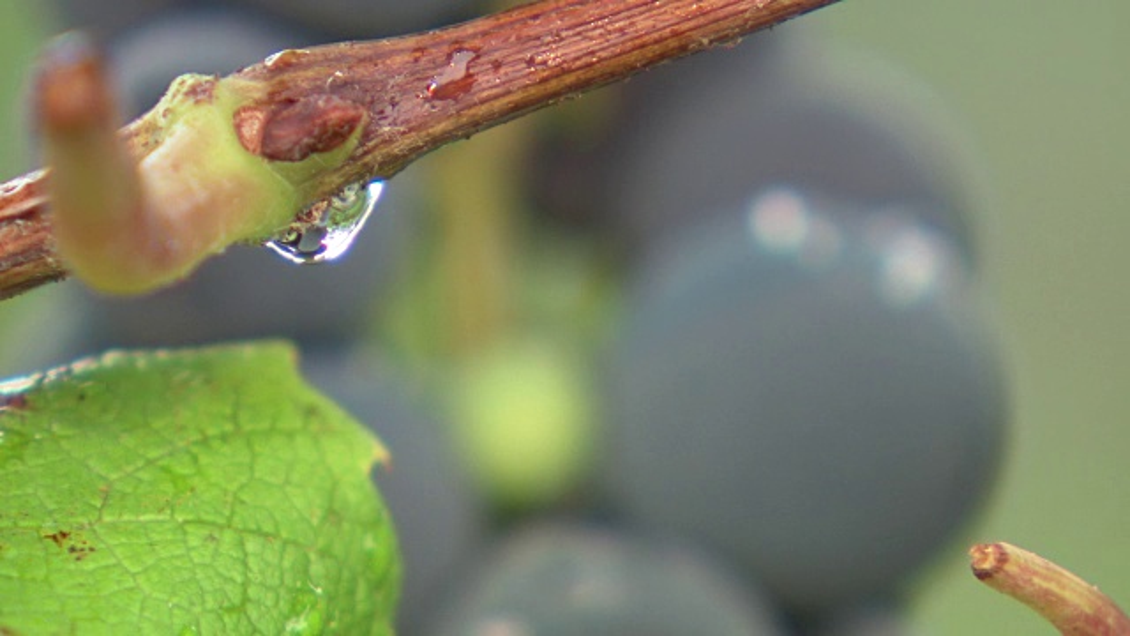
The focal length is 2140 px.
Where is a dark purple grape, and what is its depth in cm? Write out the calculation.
Pixel: (806, 394)
Edge pixels: (724, 218), (897, 585)
Size in pixels = √((897 − 724)² + (585 − 218)²) = 406 px
Actual size ≈ 1.5 cm
Depth = focal length × actual size ÷ size in pixels = 2140 × 1.5 ÷ 406 = 7.9 cm
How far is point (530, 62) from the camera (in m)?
0.044
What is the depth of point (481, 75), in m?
0.044
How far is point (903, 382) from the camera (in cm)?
7.8
